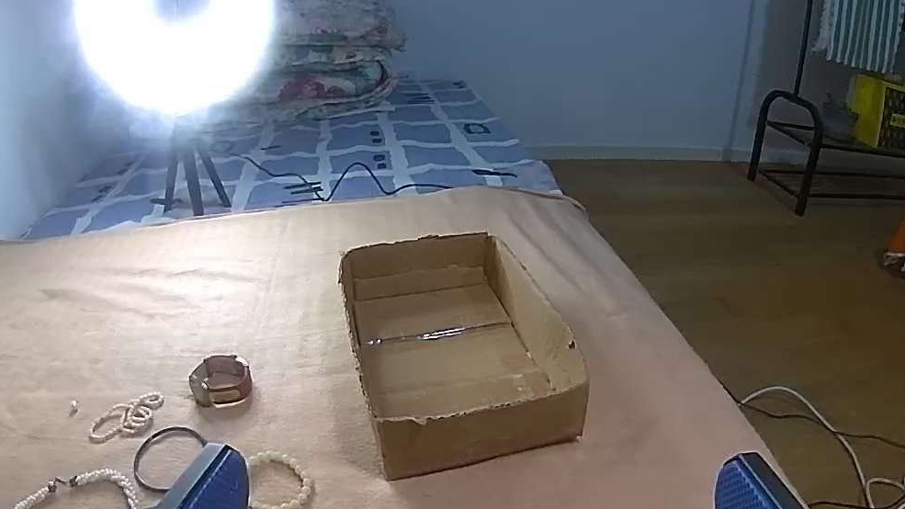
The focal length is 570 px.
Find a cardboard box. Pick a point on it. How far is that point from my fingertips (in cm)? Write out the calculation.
Where the fingertips would meet: pixel (480, 441), depth ≈ 12.9 cm
Cardboard box: pixel (470, 365), depth ≈ 51.9 cm
Forward = object depth − fingertip depth = 51.9 − 12.9 = 39.0 cm
Right of the fingertips ≈ -0.6 cm
Down from the fingertips ≈ 3.7 cm
Total distance = √(forward² + right² + down²) = √(39.0² + (-0.6)² + 3.7²) = 39.2 cm
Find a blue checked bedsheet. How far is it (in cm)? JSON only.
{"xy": [429, 136], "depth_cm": 123.6}
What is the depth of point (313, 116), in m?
1.346
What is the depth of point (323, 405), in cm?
47.6
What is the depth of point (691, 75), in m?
2.002
